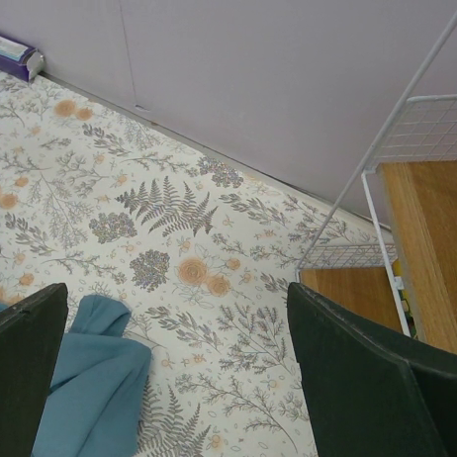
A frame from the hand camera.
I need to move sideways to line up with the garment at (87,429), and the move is 97 mm left.
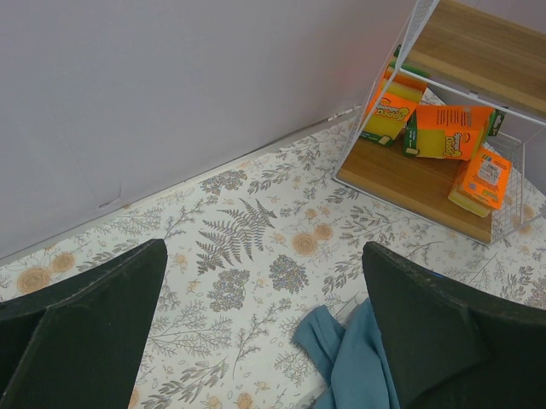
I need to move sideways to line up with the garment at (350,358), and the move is 99 mm right.
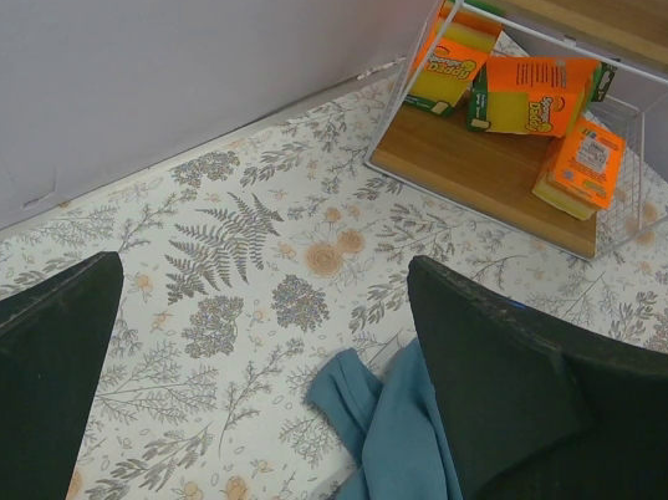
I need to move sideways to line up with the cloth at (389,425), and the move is 99 mm right.
